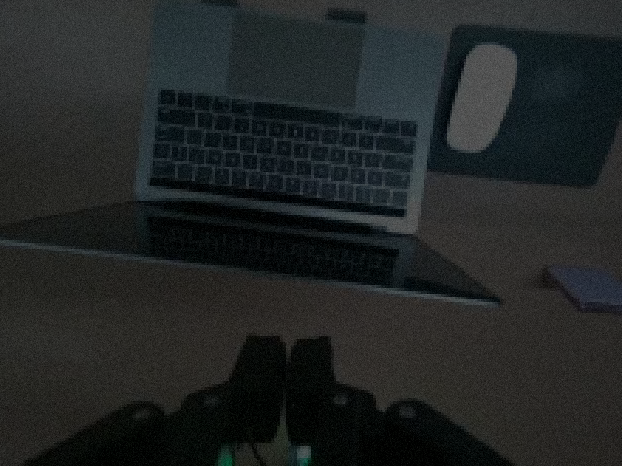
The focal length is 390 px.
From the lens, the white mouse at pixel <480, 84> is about 413 millimetres away.
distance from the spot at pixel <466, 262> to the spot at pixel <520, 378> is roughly 226 millimetres
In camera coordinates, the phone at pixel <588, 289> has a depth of 461 millimetres.
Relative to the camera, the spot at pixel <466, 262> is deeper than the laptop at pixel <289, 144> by 113 millimetres.
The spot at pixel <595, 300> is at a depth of 438 millimetres.
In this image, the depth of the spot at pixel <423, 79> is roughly 401 millimetres.
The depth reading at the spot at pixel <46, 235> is 226 millimetres.
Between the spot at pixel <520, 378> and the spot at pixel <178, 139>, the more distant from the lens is the spot at pixel <520, 378>.
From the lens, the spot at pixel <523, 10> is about 407 millimetres away.
